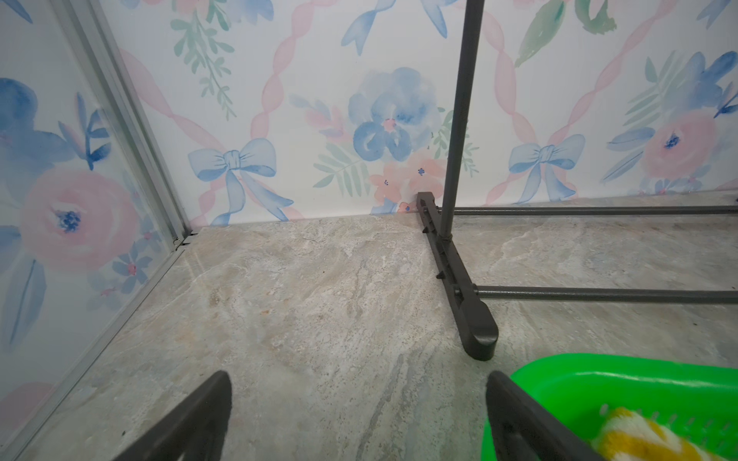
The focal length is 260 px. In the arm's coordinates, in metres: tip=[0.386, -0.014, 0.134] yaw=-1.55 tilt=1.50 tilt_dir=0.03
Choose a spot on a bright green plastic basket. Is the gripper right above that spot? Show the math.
Bright green plastic basket: pixel (623, 383)
Where the gripper would land: below the image
Offset right in the image ~ 0.122 m
Offset up in the image ~ 0.016 m
Image right, in the arm's axes = (cos(yaw), sin(yaw)) = (cos(-1.55), sin(-1.55)) = (0.021, -1.000)
Image up, in the arm's axes = (-sin(yaw), cos(yaw)) = (1.000, 0.021)
Move = offset right * image right + offset up * image up = 0.122 * (0.021, -1.000) + 0.016 * (1.000, 0.021) = (0.019, -0.122) m
New position = tip + move = (0.386, -0.014) + (0.019, -0.122) = (0.405, -0.136) m
Length of the move = sqrt(0.019**2 + (-0.122)**2) = 0.123 m
Lined up (within 0.02 m)? 0.123 >= 0.02, so no
